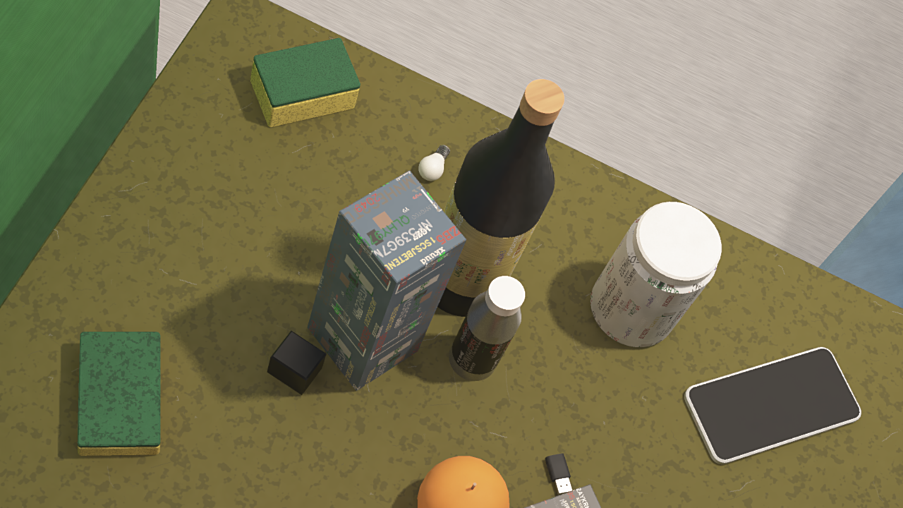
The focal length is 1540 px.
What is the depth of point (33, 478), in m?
1.23
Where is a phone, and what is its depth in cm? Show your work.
Location: (772, 405)
Opposite edges: (760, 365), (785, 444)
Span in the image = √((785 - 760)² + (444 - 365)²) = 83 px
Physical span ≈ 7.5 cm
Depth = focal length × physical span / span in the image = 1540 × 7.5 / 83 = 139.2 cm
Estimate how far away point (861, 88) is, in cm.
269.2
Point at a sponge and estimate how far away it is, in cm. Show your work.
Location: (119, 394)
Opposite edges: (119, 331), (119, 454)
Span in the image = 454 - 331 = 123 px
Physical span ≈ 10.4 cm
Depth = focal length × physical span / span in the image = 1540 × 10.4 / 123 = 130.2 cm
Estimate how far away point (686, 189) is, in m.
2.52
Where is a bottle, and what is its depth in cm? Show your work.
Location: (487, 329)
Opposite edges: (466, 317), (510, 339)
Span in the image = √((510 - 466)² + (339 - 317)²) = 49 px
Physical span ≈ 4.1 cm
Depth = focal length × physical span / span in the image = 1540 × 4.1 / 49 = 128.9 cm
